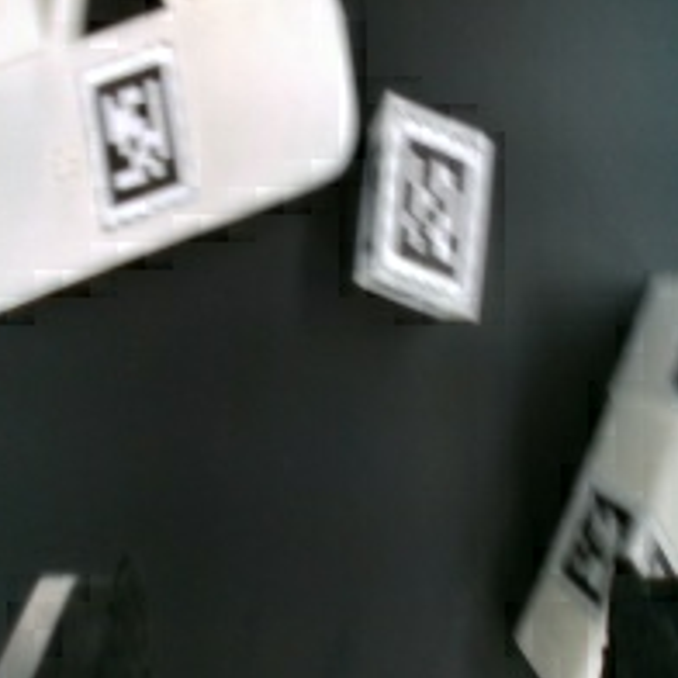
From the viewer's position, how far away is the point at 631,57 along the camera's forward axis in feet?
0.656

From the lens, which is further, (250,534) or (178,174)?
(250,534)

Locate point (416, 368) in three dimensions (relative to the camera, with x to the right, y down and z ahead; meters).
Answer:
(0.027, 0.006, 0.190)

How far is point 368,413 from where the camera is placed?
188 mm

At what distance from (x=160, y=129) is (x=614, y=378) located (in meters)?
0.164

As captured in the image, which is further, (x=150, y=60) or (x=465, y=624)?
(x=465, y=624)

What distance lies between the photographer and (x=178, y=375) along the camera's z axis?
0.179 meters

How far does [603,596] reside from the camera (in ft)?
0.553

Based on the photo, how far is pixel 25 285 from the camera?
6.08 inches

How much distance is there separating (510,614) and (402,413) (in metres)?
0.056

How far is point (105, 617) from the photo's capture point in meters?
0.074

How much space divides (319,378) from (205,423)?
0.039 m

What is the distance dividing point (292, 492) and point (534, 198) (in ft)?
0.341

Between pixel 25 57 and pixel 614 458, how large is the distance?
195 millimetres

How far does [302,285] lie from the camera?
0.606 feet

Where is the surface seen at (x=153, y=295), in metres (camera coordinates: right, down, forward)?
(-0.060, -0.008, 0.178)

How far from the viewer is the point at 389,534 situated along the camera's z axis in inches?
7.46

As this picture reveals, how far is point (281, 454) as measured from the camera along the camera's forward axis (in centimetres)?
18.4

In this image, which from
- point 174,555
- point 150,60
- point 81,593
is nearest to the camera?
point 81,593

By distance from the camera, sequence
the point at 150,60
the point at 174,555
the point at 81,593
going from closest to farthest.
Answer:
the point at 81,593, the point at 150,60, the point at 174,555

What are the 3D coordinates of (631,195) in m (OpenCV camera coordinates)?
(0.108, -0.030, 0.200)
